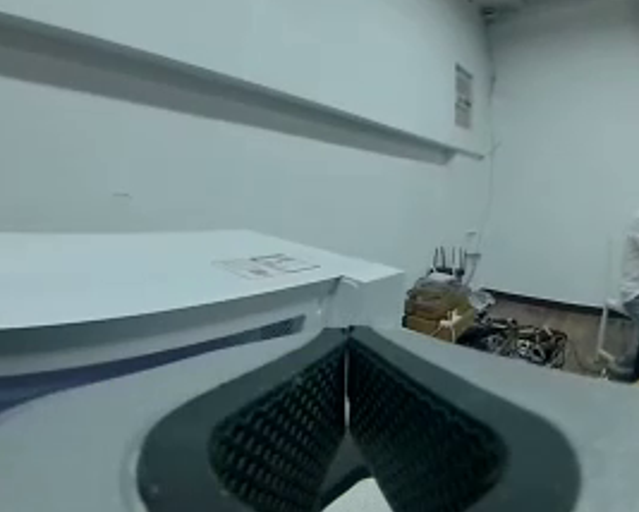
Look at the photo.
- What distance is there between the microwave at (111,261) and the point at (510,17)? Tell me briefly.
- From the microwave at (111,261) to the point at (510,17) it is 4.19 m.
- Distance, the point at (534,94) to the point at (113,187)? Tell me briefly.
- Taking depth into account, the point at (534,94) and the point at (113,187) are 3.65 m apart.
- Tell me how far it is between the point at (398,101) and the point at (245,139). Tell me briefly.
- Between the point at (398,101) and the point at (245,139), the distance is 1.11 m.
- Give me the direct distance from the point at (455,209) to the point at (381,171). Tell me briefly.
- The point at (455,209) and the point at (381,171) are 1.25 m apart.
- Quick one: depth of the microwave at (111,261)? Tell me briefly.
- The z-distance from the camera to the microwave at (111,261) is 0.33 m.
- Depth reading at the point at (455,209)? Tell me briefly.
- The point at (455,209) appears at a camera distance of 3.22 m.
- Answer this for the image: the point at (113,187) closer to the camera than the point at (534,94)? Yes or no?
- yes
- Estimate how far from the lens the point at (245,139) is. Tell me briefly.
- The estimated depth of the point at (245,139) from the camera is 1.55 m.
